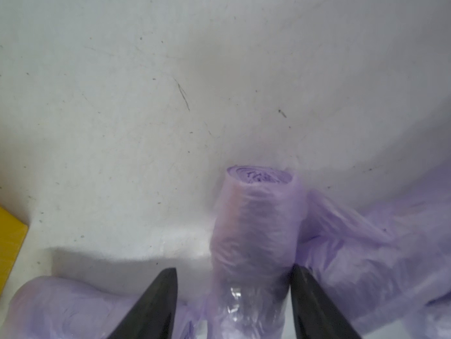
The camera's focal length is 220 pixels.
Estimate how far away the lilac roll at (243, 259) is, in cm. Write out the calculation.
Physical size ≈ 3.3 cm
Endpoints: (211, 255), (291, 267)
Apparent size = sqrt((291 - 211)^2 + (267 - 255)^2) = 81 px
Distance from the camera = focal length * physical size / apparent size = 220 * 3.3 / 81 = 9.0 cm
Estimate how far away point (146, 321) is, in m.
0.065
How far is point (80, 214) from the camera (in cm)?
13.3
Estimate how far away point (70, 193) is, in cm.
13.1
